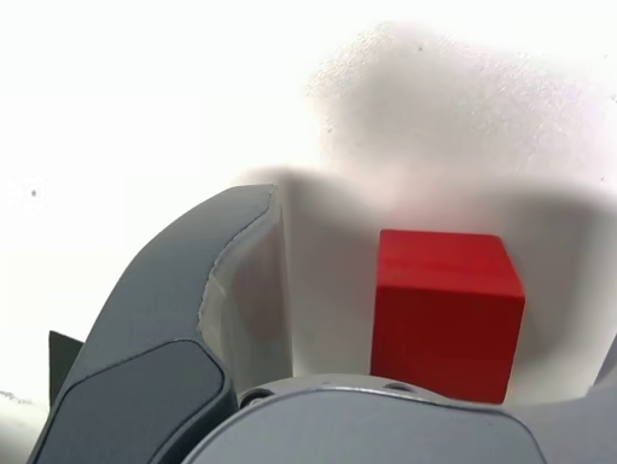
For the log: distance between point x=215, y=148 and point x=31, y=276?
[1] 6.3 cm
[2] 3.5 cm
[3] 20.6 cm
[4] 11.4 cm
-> 4
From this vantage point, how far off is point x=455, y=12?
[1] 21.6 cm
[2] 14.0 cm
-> 2
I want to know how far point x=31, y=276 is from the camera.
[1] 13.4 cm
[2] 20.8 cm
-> 2
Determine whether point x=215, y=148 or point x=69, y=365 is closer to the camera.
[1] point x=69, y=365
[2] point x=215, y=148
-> 2
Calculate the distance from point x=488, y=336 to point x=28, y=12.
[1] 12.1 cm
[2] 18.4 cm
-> 2
